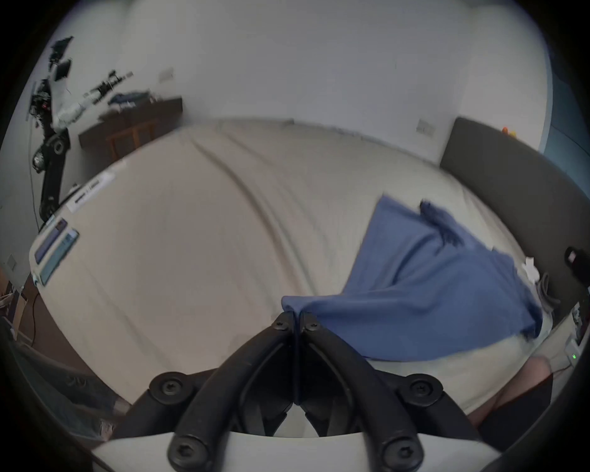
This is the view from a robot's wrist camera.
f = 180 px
**How far does the spot at pixel (x=329, y=223) lie from the point of view of this shot? [millimetres]**
around 311 millimetres

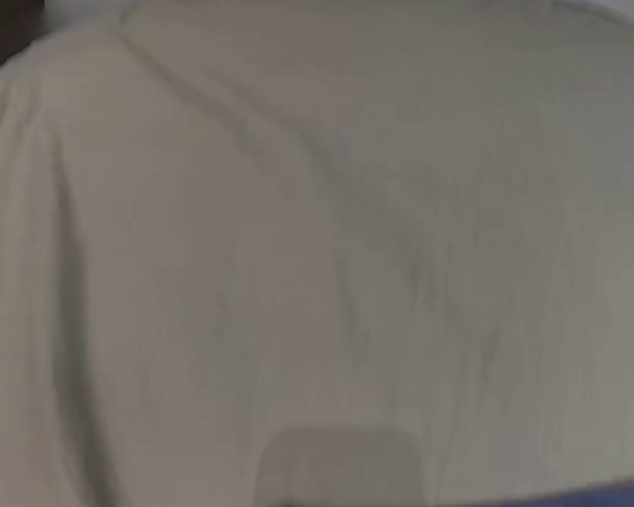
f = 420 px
**How far does the spot at pixel (x=88, y=55) lie from the point of view of this shot? [millimetres]**
around 438 millimetres

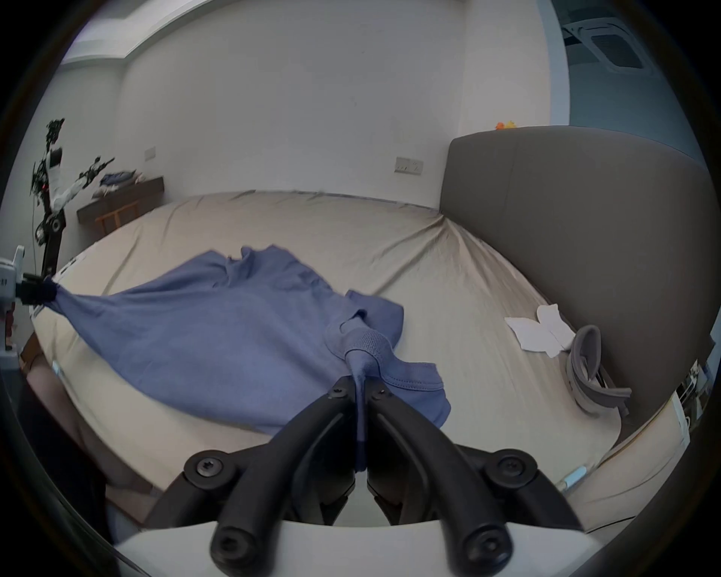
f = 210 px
**How far does the spot at pixel (x=260, y=124) lie from the point of view of this shot? [millimetres]**
around 1034 millimetres

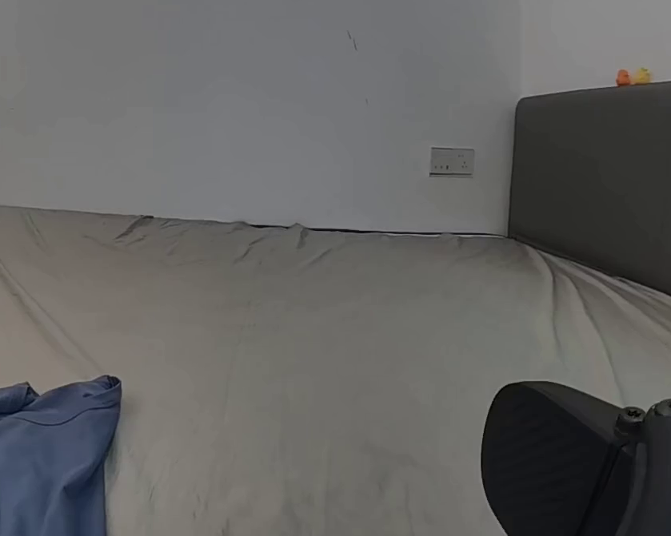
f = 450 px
**How far does the spot at pixel (x=113, y=187) lie from the point of view of this shot? [millimetres]**
around 1365 millimetres

